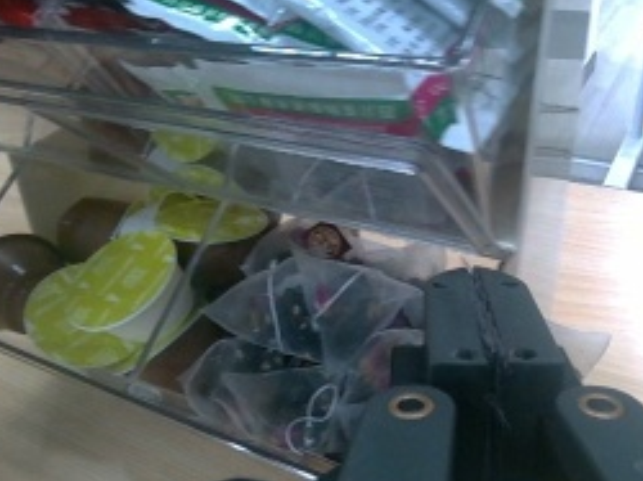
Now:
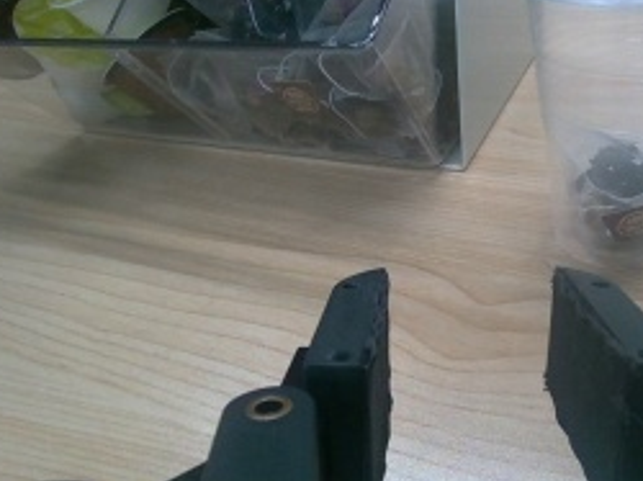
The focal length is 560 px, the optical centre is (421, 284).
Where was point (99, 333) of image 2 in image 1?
out of view
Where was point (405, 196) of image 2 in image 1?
out of view
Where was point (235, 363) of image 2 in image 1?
out of view
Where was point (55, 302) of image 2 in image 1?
out of view
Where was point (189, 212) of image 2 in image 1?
out of view
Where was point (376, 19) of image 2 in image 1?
hidden
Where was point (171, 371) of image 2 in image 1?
out of view
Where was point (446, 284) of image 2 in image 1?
out of view
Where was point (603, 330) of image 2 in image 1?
on the gripper
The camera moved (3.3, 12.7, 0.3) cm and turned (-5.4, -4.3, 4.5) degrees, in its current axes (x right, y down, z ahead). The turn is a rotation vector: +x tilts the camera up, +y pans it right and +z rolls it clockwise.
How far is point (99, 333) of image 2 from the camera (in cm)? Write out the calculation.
In image 1: out of view, so can't triangulate
Depth ≈ 21.5 cm
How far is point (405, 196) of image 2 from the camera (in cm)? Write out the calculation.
In image 1: out of view, so can't triangulate
Depth ≈ 24.3 cm
